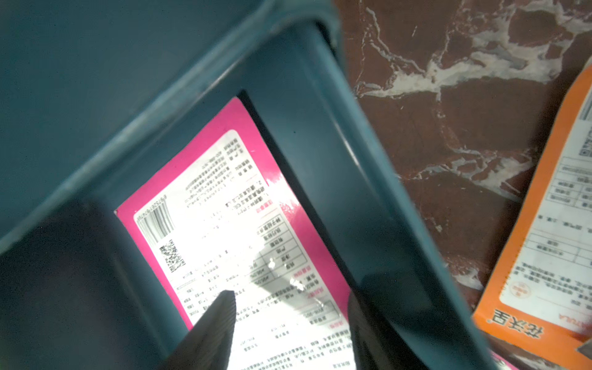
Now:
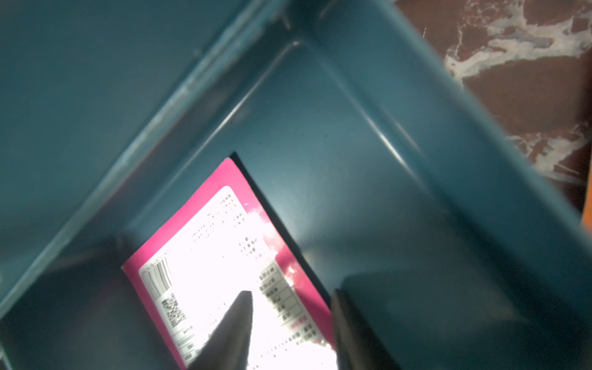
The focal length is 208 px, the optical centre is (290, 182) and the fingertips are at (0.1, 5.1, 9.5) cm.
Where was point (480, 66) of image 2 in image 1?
[459, 77]
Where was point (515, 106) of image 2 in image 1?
[481, 122]
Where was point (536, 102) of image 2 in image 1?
[500, 122]
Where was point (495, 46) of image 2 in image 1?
[476, 59]
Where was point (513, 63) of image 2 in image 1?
[488, 79]
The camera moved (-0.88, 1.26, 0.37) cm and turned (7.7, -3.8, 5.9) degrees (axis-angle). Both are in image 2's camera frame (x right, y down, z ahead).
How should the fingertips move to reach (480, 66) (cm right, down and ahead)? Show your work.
In image 1: (459, 77)
Lens distortion: small
Without the rotation = (459, 77) rotated by (-7.7, 3.8, -5.9) degrees = (461, 88)
Disparity in y = 88 - 66 = 22 px
Pixels from centre = 88 - 182 = -94 px
Depth = (focal length × move down - pixels from centre × move ahead) / disparity = (208 × 1.26 - (-94) × 0.37) / 22 = (262.08 - (-34.78)) / 22 = 296.86 / 22 = 13.5 cm
Right of the camera ≈ 12.3 cm
Down from the camera ≈ -7.0 cm
From the fingertips = (right, down, depth) - fingertips = (12.3, -7.0, 13.5) - (0.1, 5.1, 9.5) = (12.2, -12.1, 4.0) cm
Would the fingertips close on that exact spot? no
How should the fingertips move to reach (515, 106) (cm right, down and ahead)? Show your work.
In image 1: (481, 122)
Lens distortion: small
Without the rotation = (481, 122) rotated by (-7.7, 3.8, -5.9) degrees = (494, 128)
Disparity in y = 128 - 106 = 22 px
Pixels from centre = 128 - 182 = -54 px
Depth = (focal length × move down - pixels from centre × move ahead) / disparity = (208 × 1.26 - (-54) × 0.37) / 22 = (262.08 - (-19.98)) / 22 = 282.06 / 22 = 12.8 cm
Right of the camera ≈ 13.9 cm
Down from the camera ≈ -4.3 cm
From the fingertips = (right, down, depth) - fingertips = (13.9, -4.3, 12.8) - (0.1, 5.1, 9.5) = (13.8, -9.4, 3.3) cm
Would the fingertips close on that exact spot? no
